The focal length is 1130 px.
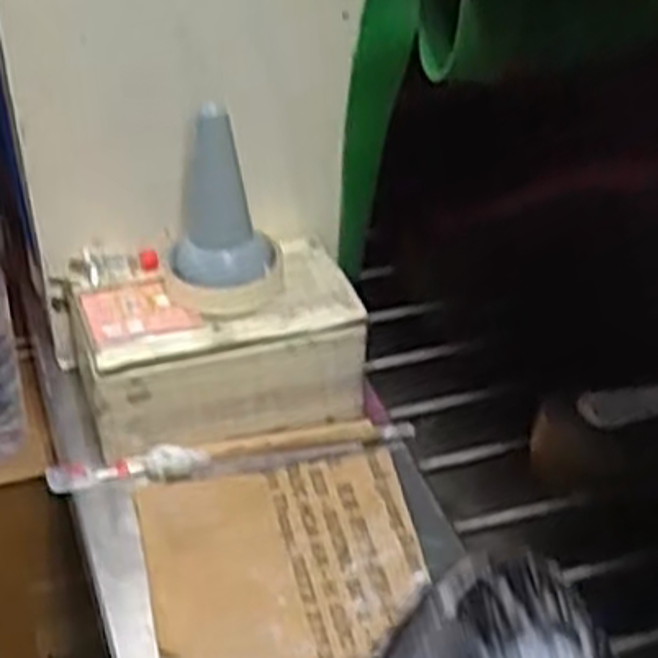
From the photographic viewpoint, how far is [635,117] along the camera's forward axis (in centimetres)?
106.2

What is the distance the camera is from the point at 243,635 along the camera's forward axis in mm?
659

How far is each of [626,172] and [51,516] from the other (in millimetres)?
614

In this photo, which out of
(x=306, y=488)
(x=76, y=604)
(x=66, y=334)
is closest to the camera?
(x=306, y=488)

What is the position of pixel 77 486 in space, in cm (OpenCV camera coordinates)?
(-17.4, 10.9, 77.0)

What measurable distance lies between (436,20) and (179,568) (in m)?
0.399

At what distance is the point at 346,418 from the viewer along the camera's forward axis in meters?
0.831

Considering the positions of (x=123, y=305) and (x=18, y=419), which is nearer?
(x=123, y=305)

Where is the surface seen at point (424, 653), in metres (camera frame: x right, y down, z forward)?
(0.022, 0.073, 0.251)

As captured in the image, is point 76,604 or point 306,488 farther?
point 76,604

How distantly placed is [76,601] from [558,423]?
1.608 feet

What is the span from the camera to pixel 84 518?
2.501 feet

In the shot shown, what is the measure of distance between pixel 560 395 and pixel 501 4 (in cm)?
28.3

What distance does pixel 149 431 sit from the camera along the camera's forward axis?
31.02 inches

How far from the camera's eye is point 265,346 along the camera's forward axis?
78.2 centimetres

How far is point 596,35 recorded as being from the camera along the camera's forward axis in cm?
82.5

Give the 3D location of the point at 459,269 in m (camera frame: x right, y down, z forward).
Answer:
(0.123, -0.055, 1.114)

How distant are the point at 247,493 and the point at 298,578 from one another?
0.077 m

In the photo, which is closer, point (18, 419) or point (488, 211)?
point (18, 419)

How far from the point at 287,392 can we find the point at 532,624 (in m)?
0.527

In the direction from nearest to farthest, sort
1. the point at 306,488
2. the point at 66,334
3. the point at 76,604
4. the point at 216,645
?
the point at 216,645, the point at 306,488, the point at 66,334, the point at 76,604

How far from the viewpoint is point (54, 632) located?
1060mm

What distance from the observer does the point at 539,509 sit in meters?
0.859
